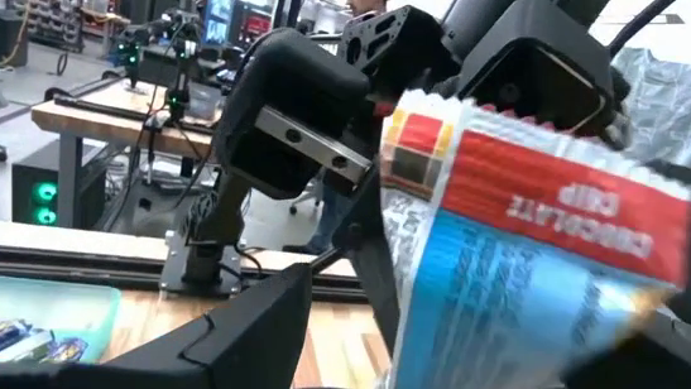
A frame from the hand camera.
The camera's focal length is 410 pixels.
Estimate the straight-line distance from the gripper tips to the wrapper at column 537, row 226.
5.0 cm

